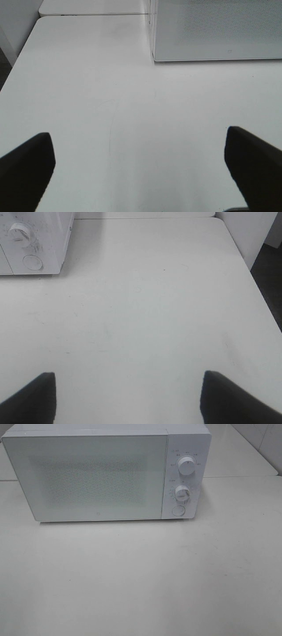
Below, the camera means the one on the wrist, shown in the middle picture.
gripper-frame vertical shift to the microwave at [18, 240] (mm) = up by 51
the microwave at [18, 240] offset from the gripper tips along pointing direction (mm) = 362
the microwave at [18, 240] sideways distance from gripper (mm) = left by 181
